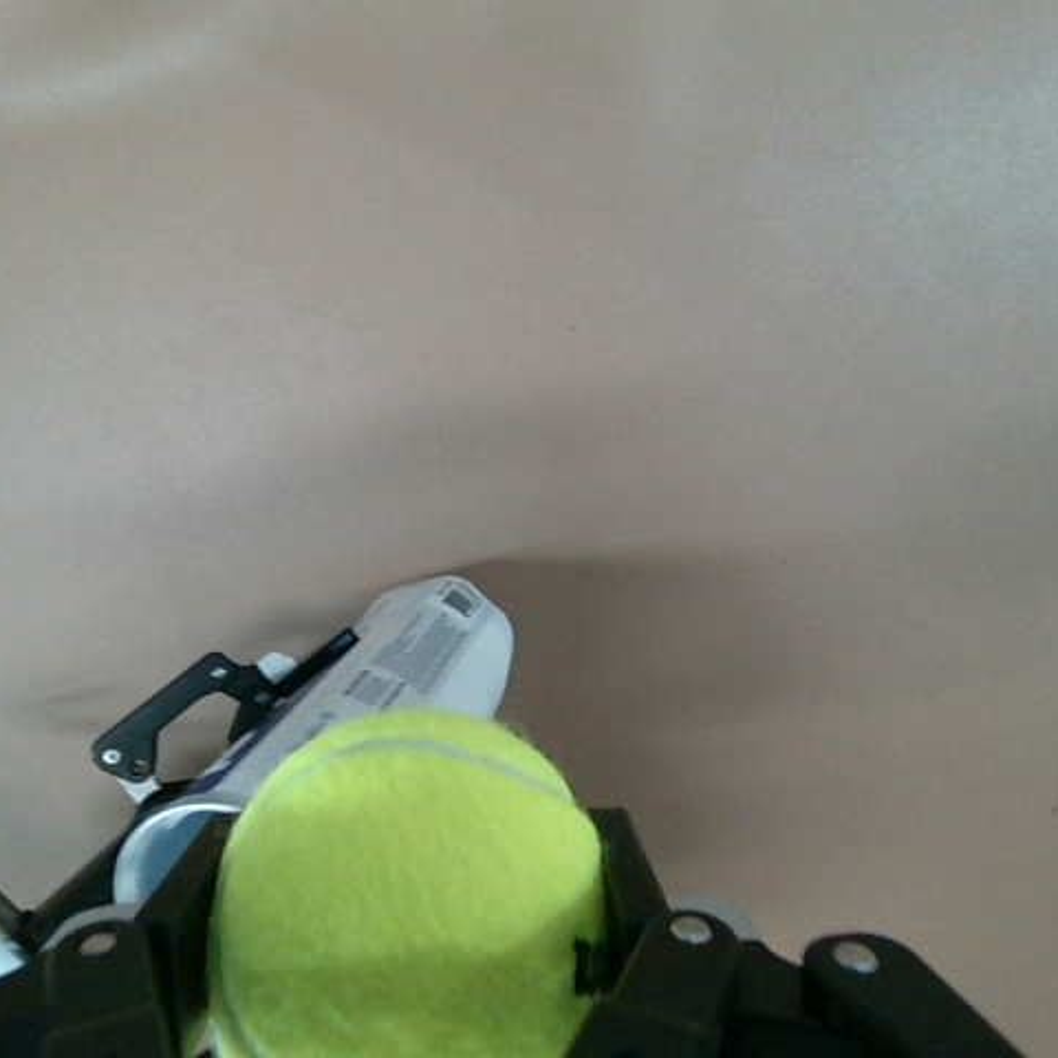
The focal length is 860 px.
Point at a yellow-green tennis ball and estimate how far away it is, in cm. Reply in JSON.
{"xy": [408, 898], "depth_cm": 11.3}
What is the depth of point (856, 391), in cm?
36.1
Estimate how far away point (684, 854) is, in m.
0.435
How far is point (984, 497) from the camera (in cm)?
35.8
